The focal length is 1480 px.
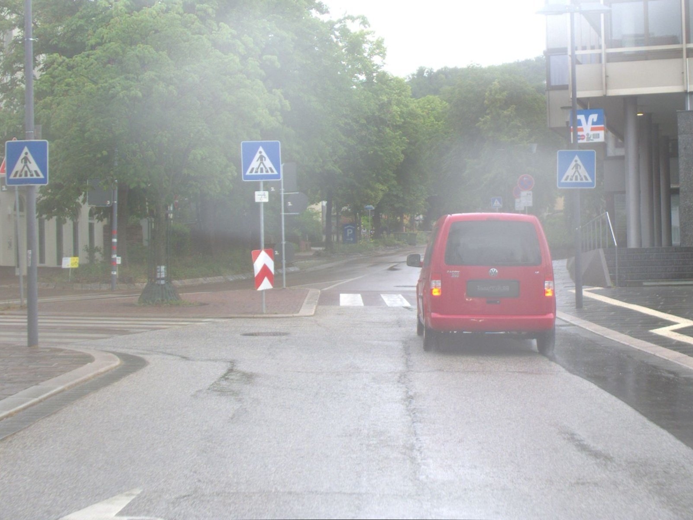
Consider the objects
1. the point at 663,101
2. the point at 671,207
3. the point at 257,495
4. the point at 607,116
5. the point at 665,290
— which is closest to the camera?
the point at 257,495

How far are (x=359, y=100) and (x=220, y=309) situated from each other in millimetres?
24284

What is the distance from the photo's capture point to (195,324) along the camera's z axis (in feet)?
84.0

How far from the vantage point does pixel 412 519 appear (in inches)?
318

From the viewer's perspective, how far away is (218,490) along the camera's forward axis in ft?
29.0

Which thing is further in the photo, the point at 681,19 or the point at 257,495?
the point at 681,19

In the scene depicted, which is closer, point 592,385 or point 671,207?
point 592,385

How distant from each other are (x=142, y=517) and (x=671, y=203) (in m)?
50.0

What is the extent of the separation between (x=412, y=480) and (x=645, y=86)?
3855 centimetres

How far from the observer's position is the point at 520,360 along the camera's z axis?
18469 millimetres

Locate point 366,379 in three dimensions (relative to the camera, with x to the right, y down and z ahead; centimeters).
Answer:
(21, 126, 1574)

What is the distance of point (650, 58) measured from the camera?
155ft

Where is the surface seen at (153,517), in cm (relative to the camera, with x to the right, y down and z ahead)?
(-105, 140, 813)

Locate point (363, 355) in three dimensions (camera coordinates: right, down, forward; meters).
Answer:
(0.21, 1.21, 18.86)

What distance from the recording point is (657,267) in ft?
118

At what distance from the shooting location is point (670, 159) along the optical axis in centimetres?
5609

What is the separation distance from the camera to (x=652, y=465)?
10.1 m

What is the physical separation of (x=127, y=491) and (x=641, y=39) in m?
41.2

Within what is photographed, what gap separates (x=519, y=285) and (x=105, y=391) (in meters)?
6.04

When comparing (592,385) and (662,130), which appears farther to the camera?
(662,130)

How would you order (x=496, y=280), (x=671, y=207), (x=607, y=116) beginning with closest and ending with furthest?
(x=496, y=280) → (x=607, y=116) → (x=671, y=207)

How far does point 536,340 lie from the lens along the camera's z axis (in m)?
19.2

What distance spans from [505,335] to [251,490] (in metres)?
10.1
